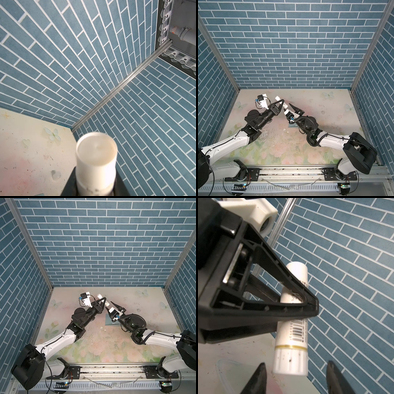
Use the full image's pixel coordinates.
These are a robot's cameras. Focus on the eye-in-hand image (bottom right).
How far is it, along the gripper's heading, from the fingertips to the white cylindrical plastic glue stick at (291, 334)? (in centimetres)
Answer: About 1.0 cm.
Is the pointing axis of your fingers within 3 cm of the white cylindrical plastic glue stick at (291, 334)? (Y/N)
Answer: Y.
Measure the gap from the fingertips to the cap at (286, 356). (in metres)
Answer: About 0.012 m.
